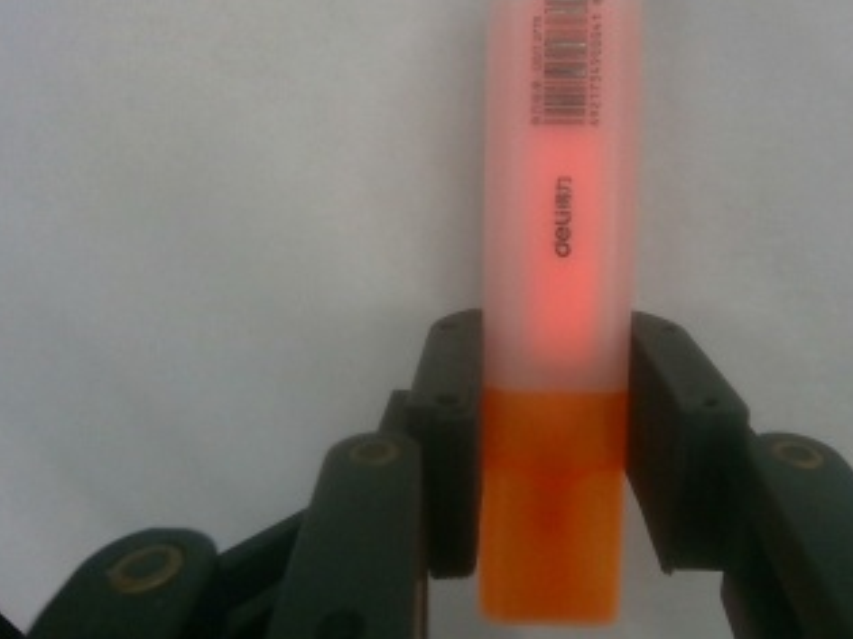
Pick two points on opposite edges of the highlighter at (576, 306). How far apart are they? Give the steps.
Actual size: about 2.0 cm
Edges: (485, 305), (628, 308)
Apparent size = sqrt((628 - 485)^2 + (308 - 305)^2) = 143 px
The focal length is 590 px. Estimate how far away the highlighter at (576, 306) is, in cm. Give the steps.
Depth = focal length * actual size / apparent size = 590 * 2.0 / 143 = 8.3 cm
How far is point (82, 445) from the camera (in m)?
0.118
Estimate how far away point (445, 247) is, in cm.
11.9
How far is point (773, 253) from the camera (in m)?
0.123
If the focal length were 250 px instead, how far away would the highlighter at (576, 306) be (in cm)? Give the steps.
Depth = focal length * actual size / apparent size = 250 * 2.0 / 143 = 3.5 cm
